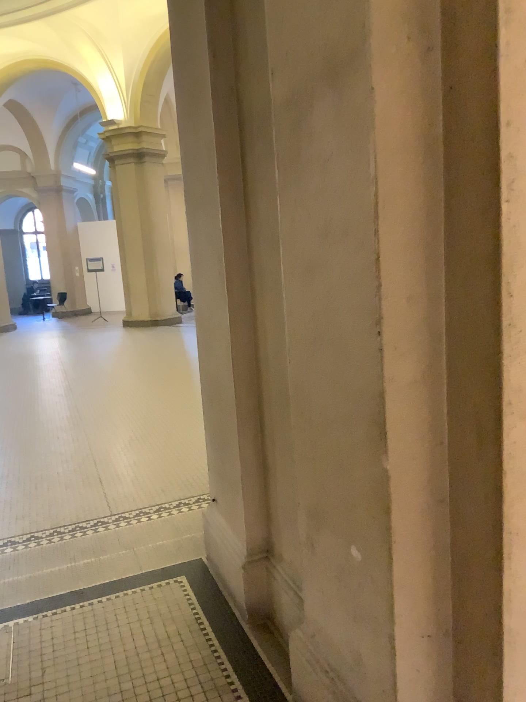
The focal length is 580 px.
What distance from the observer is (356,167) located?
4.31ft

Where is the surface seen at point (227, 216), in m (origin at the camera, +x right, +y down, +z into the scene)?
(-0.13, -0.49, 2.28)

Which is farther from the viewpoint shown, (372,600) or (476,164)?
(372,600)

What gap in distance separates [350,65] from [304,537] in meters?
1.38

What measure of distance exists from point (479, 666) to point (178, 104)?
2.31 meters

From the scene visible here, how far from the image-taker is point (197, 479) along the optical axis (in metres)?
4.04

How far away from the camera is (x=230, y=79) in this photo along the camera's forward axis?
7.27 feet

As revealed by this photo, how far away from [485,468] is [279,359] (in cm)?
99

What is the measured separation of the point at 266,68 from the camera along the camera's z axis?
1.78m

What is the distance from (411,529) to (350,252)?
68 centimetres

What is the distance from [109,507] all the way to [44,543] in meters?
0.52

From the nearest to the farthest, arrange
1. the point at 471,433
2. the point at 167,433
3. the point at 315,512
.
the point at 471,433, the point at 315,512, the point at 167,433

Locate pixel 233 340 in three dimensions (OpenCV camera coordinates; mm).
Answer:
(-115, -13, 2324)

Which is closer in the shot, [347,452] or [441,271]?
[441,271]

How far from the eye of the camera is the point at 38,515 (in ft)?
11.8

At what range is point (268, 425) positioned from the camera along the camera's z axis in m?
2.30

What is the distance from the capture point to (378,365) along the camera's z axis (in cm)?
135

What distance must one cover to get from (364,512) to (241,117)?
1.50 metres

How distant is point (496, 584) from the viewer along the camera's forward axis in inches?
51.1

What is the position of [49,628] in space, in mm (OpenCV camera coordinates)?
(-902, 1207, 2473)

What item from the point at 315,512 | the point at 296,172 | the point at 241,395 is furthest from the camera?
the point at 241,395

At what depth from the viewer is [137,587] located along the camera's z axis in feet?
8.93

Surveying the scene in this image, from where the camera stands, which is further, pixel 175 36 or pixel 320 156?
pixel 175 36
